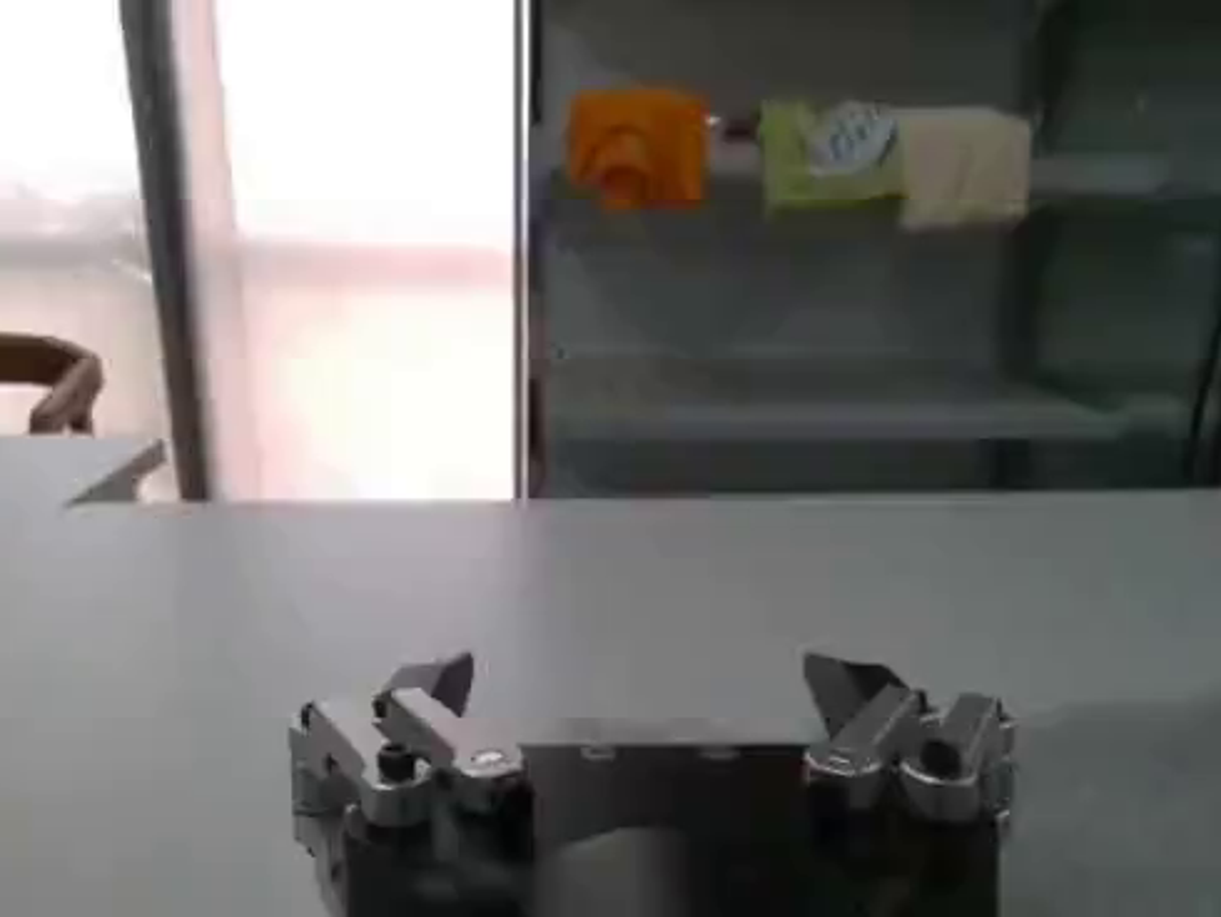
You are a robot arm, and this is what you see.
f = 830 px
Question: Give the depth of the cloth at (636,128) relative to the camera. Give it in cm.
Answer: 105.2 centimeters.

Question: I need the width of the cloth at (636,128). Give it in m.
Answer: 0.180 meters.

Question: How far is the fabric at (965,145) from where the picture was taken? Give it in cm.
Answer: 111.5 centimeters.

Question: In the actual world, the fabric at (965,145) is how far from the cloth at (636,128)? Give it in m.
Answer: 0.457 meters.

